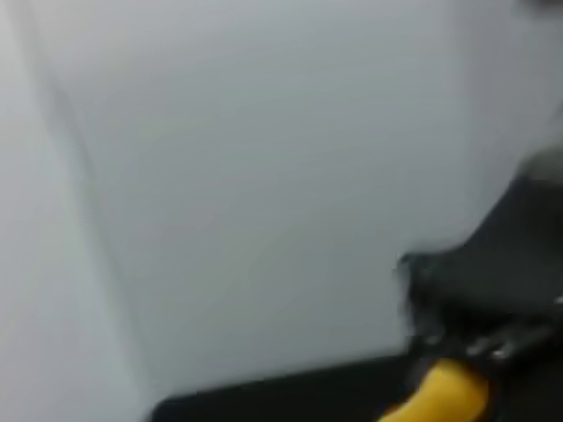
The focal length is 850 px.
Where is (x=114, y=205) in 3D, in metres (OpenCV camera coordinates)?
(-0.179, -0.006, 0.905)

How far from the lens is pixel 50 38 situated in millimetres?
856

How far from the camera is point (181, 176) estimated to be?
894 mm

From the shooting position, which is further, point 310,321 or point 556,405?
point 310,321

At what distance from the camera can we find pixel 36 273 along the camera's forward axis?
0.753 metres

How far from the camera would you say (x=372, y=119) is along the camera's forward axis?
0.866 metres

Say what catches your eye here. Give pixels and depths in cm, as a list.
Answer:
- pale wall (212, 121): 87.5 cm

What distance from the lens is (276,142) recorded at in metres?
0.879

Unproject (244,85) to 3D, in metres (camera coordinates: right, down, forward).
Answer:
(-0.037, -0.127, 0.862)

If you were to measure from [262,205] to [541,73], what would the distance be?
302 mm

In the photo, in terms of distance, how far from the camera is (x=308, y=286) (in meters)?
0.928

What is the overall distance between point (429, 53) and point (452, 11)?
0.043m

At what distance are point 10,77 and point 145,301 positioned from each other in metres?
0.288

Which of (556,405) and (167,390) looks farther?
(167,390)

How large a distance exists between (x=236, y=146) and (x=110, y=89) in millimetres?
141

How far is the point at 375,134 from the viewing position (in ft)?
2.858

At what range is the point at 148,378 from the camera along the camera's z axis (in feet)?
3.084
